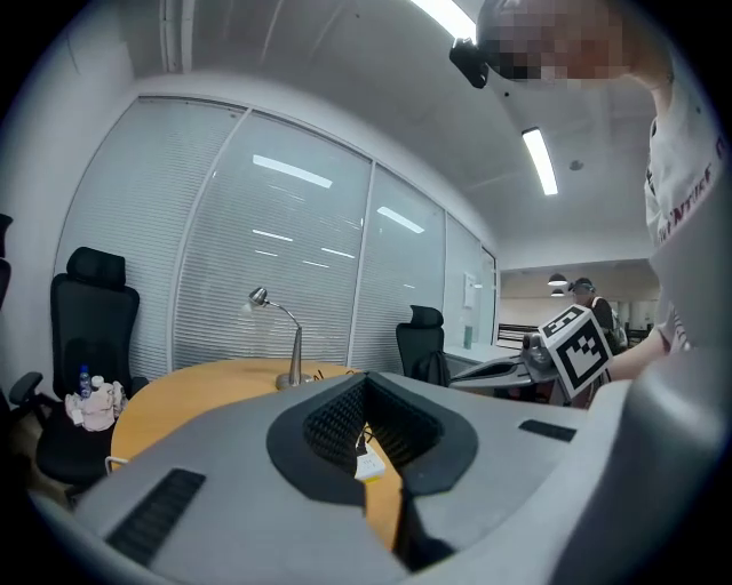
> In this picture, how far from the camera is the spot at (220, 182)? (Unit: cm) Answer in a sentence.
The camera is separated from the spot at (220, 182) by 73 centimeters.
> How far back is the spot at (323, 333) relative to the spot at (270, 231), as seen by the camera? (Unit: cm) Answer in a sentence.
The additional distance from the camera to the spot at (323, 333), beyond the spot at (270, 231), is 16 centimeters.
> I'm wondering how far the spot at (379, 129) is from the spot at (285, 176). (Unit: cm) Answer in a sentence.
The distance of the spot at (285, 176) from the spot at (379, 129) is about 126 centimeters.
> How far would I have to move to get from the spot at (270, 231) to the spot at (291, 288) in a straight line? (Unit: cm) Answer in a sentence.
Between the spot at (270, 231) and the spot at (291, 288), the distance is 36 centimeters.
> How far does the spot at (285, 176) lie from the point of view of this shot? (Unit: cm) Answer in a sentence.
The depth of the spot at (285, 176) is 95 centimeters.
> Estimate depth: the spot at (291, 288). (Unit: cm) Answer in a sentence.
The spot at (291, 288) has a depth from the camera of 97 centimeters.
